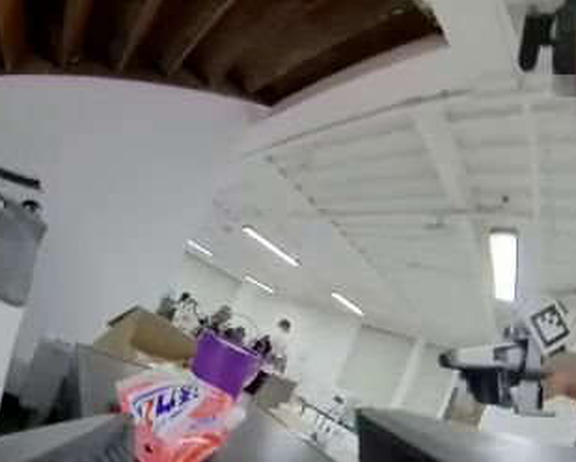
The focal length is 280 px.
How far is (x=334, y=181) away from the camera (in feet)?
8.739

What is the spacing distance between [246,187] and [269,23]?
234.3 cm

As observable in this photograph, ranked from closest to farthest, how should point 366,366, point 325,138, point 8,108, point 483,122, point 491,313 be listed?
point 8,108 → point 483,122 → point 325,138 → point 491,313 → point 366,366

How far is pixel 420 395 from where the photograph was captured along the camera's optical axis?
481.7 cm

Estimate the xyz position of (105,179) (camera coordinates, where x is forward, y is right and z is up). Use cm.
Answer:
(127.0, -92.0, 29.4)

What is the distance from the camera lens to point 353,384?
5449 mm

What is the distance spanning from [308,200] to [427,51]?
2.097 m

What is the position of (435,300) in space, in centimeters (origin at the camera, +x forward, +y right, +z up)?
(395.8, 221.9, -97.6)

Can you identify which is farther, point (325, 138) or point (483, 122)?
point (325, 138)

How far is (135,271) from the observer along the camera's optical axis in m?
1.404

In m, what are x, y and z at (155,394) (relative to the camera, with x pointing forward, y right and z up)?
(0.359, -0.203, -0.252)

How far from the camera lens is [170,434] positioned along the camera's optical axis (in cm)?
30.0

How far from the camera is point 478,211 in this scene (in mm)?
2055

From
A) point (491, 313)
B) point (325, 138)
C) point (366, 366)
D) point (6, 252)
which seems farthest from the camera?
point (366, 366)

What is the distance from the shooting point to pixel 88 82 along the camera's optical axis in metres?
1.177

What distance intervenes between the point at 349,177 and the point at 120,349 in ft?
7.292

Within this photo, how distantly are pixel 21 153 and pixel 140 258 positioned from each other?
81.7 cm

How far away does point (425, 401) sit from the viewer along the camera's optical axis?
469.7cm

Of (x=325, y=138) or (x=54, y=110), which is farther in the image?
(x=325, y=138)

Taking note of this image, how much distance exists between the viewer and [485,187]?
6.206ft

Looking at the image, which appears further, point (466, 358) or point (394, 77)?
point (394, 77)

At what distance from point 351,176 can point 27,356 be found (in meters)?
2.636

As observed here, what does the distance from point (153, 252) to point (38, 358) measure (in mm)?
839
